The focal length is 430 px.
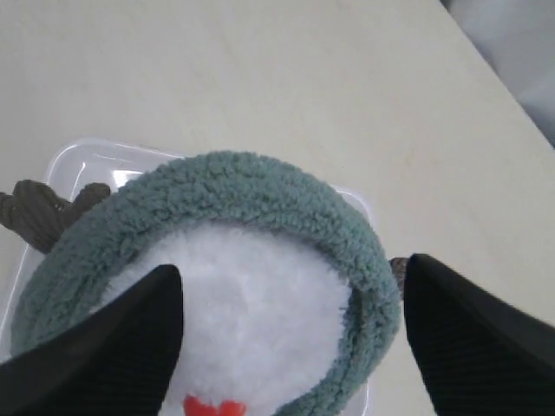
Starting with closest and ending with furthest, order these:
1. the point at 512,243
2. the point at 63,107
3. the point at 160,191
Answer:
the point at 160,191 < the point at 63,107 < the point at 512,243

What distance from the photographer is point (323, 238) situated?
0.520 feet

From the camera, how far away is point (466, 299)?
3.51 inches

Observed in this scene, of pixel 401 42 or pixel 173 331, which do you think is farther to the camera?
pixel 401 42

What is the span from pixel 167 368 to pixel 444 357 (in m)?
0.066

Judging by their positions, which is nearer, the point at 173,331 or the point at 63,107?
the point at 173,331

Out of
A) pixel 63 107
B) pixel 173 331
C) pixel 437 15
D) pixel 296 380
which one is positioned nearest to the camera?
pixel 173 331

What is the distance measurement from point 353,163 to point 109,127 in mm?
212

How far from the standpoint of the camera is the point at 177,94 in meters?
0.374

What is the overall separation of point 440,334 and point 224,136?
296mm

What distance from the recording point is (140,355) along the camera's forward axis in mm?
91

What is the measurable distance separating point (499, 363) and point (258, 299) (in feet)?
0.305

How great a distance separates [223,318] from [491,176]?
366 millimetres

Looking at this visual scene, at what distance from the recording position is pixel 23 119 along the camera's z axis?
33.6 cm

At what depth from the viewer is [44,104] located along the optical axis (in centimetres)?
34.3

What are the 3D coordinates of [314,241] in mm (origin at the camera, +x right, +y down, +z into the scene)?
(14, 19, 163)

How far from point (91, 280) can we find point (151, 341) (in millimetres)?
73

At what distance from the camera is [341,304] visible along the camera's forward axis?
18.1 cm

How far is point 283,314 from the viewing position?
0.160m

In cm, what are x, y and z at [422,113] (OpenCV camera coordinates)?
(14.7, -7.8, 43.2)

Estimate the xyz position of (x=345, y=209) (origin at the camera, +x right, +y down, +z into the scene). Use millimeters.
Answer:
(27, 7, 169)

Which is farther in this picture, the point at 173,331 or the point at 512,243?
the point at 512,243

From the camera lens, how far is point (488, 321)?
8.0 cm
